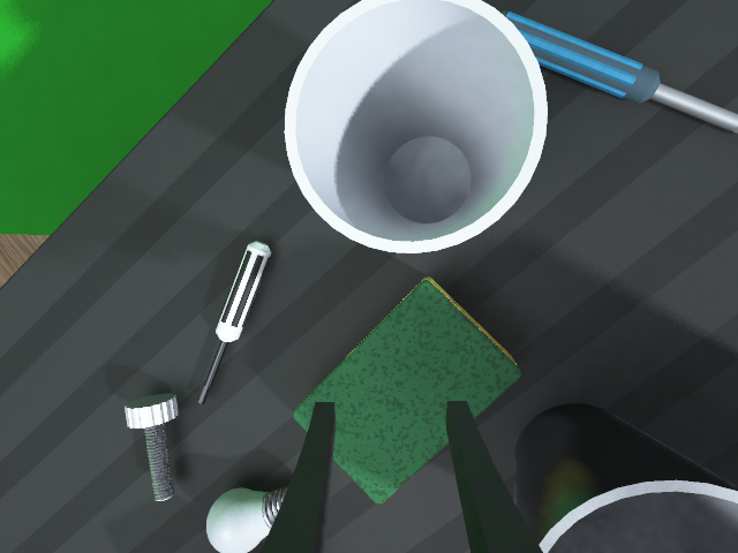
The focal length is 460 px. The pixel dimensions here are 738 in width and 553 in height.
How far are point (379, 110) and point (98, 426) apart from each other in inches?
9.03

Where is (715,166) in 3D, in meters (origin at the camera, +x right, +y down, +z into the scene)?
(0.148, -0.047, 0.195)

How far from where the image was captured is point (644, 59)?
197mm

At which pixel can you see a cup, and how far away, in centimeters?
(415, 122), 19.3 centimeters

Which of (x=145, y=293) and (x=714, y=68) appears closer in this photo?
(x=714, y=68)

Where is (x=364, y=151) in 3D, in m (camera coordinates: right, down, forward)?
(-0.002, -0.049, 0.180)

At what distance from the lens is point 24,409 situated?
26.2cm

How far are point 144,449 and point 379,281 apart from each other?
16.1 centimetres

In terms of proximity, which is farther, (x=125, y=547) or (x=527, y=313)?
(x=125, y=547)

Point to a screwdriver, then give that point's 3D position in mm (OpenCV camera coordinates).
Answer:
(238, 304), at (-64, 14, 223)

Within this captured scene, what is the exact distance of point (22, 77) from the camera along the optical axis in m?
0.535

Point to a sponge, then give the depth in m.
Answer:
(408, 388), 0.195 m

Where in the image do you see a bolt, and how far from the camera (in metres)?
(153,421), 0.225 metres

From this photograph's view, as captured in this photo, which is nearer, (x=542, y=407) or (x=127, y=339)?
(x=542, y=407)

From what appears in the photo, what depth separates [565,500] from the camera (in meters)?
0.128

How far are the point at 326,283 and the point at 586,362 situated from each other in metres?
0.127

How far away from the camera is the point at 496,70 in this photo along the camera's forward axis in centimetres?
12.5

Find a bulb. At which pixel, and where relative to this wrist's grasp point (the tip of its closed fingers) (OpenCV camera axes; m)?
[242, 519], offset (-0.067, 0.070, 0.067)

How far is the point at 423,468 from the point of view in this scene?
225 mm

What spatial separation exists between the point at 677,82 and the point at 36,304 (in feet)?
1.115

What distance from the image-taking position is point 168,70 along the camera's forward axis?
2.255 feet

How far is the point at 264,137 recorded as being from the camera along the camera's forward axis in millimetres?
228
